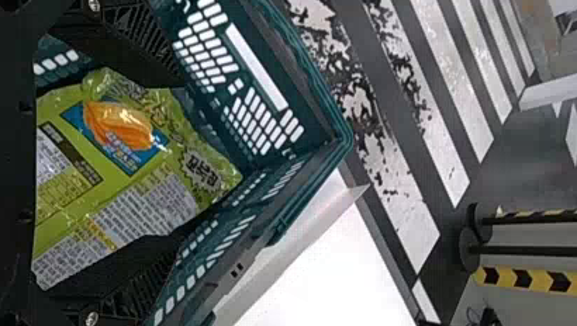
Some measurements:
Quick one: the spot at pixel (225,169) or the snack bag at pixel (118,177), which is farther out from the camera?
the spot at pixel (225,169)
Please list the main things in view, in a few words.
Green package, plastic basket, black gripper parts, striped floor, yellow-and-black striped bar
How far off is the spot at pixel (390,49) from whoever took this picture?
212.1 cm
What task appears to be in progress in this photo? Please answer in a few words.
Picking or placing a packaged product
checking depth order, the spot at pixel (310,129) or the spot at pixel (216,252) nearer the camera?
the spot at pixel (216,252)
Which one is deeper in the image, the spot at pixel (358,287) or the spot at pixel (49,96)?
the spot at pixel (358,287)
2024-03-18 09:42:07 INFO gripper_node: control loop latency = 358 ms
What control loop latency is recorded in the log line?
The recorded control loop latency is 358 ms.
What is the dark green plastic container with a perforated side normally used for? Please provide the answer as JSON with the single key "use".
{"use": "carrying or holding items, such as groceries"}
